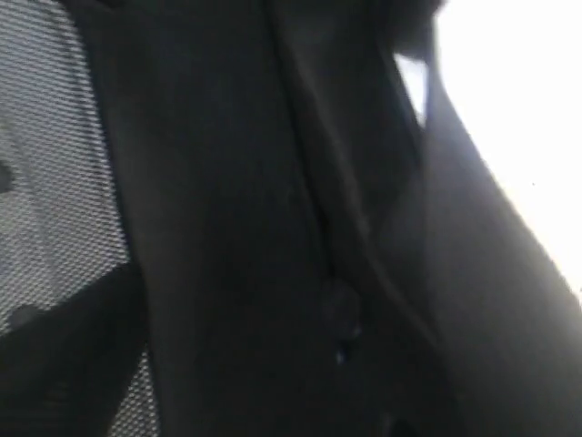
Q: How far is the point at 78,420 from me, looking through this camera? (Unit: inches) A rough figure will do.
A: 3 in
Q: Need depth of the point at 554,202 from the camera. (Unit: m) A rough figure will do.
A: 0.19 m
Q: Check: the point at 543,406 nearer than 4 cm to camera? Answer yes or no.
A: no
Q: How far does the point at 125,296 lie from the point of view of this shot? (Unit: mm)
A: 104 mm
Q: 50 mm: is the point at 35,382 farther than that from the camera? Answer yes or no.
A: yes
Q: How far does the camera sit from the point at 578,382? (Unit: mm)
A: 65 mm
